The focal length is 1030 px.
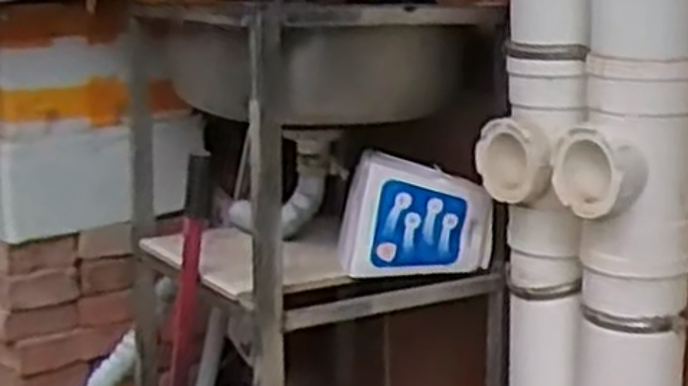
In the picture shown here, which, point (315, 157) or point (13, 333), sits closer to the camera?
point (315, 157)

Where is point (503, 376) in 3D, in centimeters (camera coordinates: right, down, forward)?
(19.3, 22.2, 124.8)

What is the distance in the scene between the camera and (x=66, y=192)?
4.988 ft

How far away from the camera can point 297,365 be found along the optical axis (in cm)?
159.5

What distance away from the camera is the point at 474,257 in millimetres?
1230

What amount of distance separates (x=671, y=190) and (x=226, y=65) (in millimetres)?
575

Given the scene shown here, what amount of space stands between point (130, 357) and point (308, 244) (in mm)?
339

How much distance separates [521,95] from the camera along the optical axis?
1.128 m

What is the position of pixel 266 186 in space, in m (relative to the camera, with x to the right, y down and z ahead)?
(-0.082, -0.007, 1.108)

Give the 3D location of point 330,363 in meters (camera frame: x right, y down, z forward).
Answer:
(-0.020, 0.266, 1.624)

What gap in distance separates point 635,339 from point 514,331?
19.1cm

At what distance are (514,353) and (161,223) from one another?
539 millimetres

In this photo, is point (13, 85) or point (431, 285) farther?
point (13, 85)

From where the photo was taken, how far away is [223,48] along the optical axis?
50.68 inches

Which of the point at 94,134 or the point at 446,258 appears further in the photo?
the point at 94,134

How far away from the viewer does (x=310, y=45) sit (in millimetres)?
1154

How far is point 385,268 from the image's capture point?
1213 millimetres

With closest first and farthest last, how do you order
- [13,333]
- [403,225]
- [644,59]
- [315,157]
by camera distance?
[644,59], [403,225], [315,157], [13,333]

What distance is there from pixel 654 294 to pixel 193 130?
738 millimetres

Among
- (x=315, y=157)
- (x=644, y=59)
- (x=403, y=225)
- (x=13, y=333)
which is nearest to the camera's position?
(x=644, y=59)

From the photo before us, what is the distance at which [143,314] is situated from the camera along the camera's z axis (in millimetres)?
1490

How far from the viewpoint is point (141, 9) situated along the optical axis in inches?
53.82

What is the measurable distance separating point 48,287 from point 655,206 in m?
0.903
